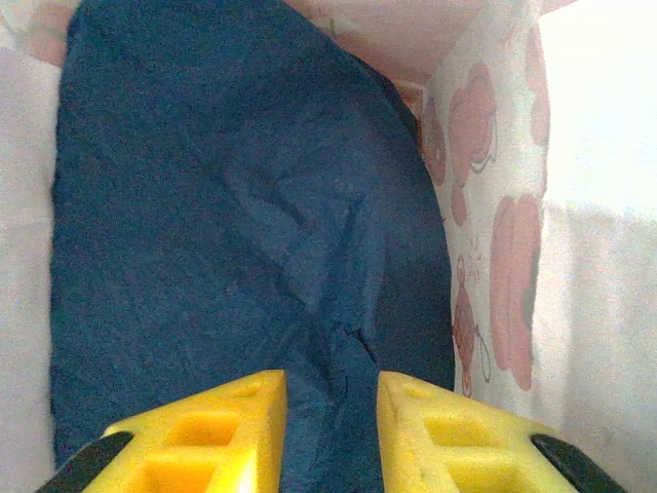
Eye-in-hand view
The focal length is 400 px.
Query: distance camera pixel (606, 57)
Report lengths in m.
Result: 0.069 meters
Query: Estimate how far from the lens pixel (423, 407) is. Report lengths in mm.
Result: 73 millimeters
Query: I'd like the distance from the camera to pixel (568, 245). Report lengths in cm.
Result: 8.0 centimeters
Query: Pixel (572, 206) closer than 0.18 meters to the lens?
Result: yes
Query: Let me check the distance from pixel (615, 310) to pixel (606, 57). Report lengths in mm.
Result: 44 millimeters
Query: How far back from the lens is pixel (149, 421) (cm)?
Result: 6.8 centimeters
